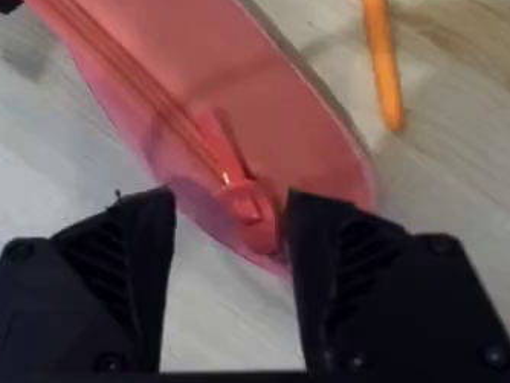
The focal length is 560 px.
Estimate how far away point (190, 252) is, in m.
0.323
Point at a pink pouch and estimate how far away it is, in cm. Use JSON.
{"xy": [214, 107], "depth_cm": 21.0}
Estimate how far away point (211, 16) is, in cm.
24.0
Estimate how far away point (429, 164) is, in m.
0.279
